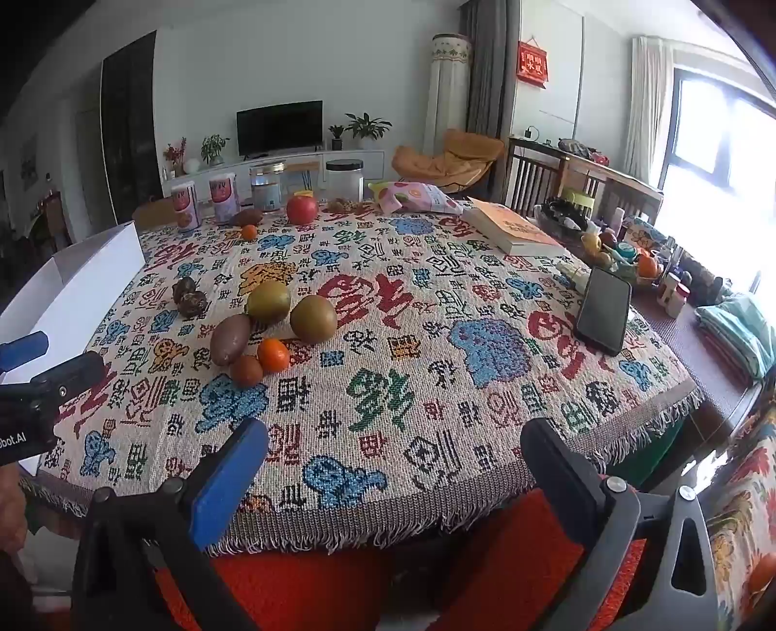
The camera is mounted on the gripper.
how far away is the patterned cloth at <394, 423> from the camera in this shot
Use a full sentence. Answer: The camera's distance to the patterned cloth at <394, 423> comes out to 23.8 cm.
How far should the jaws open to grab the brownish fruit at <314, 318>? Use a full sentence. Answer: The real width of the brownish fruit at <314, 318> is roughly 4.7 cm.
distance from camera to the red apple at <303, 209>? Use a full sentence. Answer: The red apple at <303, 209> appears at a camera distance of 54.3 cm.
